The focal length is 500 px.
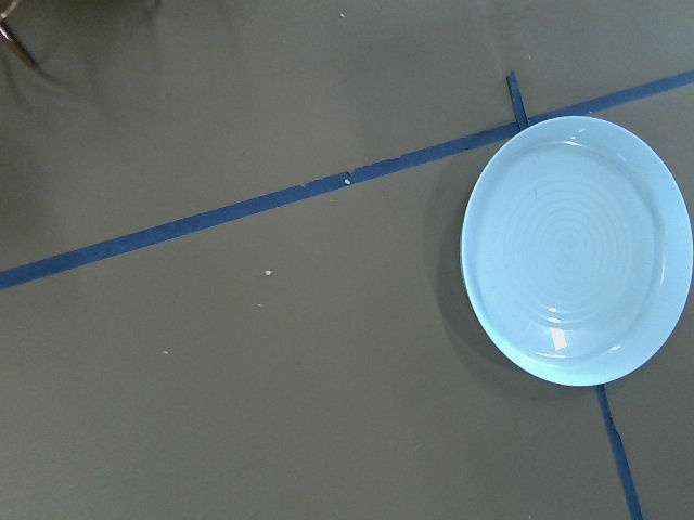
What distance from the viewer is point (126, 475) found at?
27.3 centimetres

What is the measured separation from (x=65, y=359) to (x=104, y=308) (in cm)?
3.3

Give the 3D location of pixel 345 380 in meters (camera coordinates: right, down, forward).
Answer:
(-0.001, 0.070, 0.298)

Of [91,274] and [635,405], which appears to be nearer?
[91,274]

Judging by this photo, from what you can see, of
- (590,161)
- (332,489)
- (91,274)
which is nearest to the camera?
(91,274)

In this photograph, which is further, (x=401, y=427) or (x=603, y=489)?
(x=603, y=489)

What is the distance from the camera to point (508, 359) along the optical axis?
327mm

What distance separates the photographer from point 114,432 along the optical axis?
0.272m

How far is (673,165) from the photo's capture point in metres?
0.355

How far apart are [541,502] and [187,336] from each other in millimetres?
250

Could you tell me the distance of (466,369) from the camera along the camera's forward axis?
0.315m

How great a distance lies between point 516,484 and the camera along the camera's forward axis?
1.054 feet

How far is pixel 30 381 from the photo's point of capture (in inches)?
10.38

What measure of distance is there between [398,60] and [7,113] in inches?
8.66

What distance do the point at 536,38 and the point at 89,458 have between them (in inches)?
14.48

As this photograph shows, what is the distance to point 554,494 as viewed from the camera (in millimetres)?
331

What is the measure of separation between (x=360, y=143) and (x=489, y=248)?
0.354 feet

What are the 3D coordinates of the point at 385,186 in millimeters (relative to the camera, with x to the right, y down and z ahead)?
(23, -46, 305)

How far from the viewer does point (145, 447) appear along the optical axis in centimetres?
27.5

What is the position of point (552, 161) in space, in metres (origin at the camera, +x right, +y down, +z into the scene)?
(0.135, -0.067, 0.332)

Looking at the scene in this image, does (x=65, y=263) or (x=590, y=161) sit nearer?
(x=65, y=263)

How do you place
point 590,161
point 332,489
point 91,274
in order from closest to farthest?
point 91,274 → point 332,489 → point 590,161

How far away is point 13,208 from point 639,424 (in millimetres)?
413
